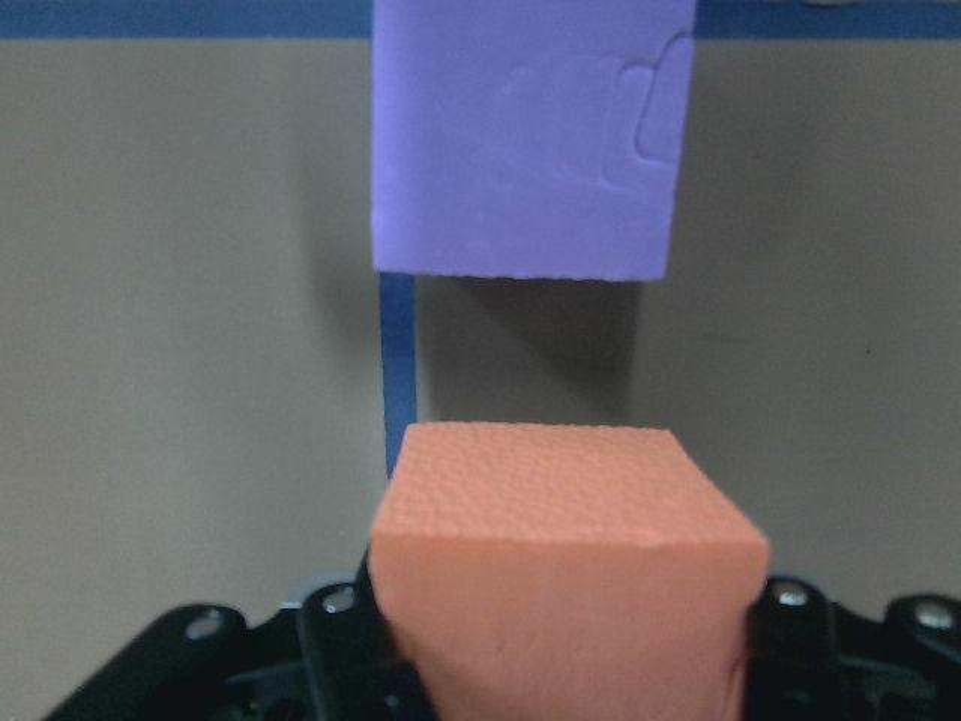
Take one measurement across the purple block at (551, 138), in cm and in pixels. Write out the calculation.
Real span ≈ 5.8 cm
Endpoints: (374, 137), (681, 140)
Apparent span = √((681 − 374)² + (140 − 137)²) = 307 px
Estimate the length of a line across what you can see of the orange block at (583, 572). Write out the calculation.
Real span ≈ 5.9 cm
Endpoints: (371, 572), (765, 572)
Apparent span = 765 − 371 = 394 px
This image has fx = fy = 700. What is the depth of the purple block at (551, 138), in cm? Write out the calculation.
Distance = focal length × real span ÷ apparent span = 700 × 5.8 ÷ 307 = 13.2 cm
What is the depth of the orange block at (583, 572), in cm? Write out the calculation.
Distance = focal length × real span ÷ apparent span = 700 × 5.9 ÷ 394 = 10.5 cm
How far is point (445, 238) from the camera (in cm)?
13.8
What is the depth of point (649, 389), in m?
0.211
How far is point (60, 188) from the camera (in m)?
0.197
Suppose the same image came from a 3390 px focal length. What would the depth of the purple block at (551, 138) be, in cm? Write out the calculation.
Distance = focal length × real span ÷ apparent span = 3390 × 5.8 ÷ 307 = 64.0 cm
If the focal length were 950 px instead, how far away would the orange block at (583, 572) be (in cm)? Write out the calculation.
Distance = focal length × real span ÷ apparent span = 950 × 5.9 ÷ 394 = 14.2 cm
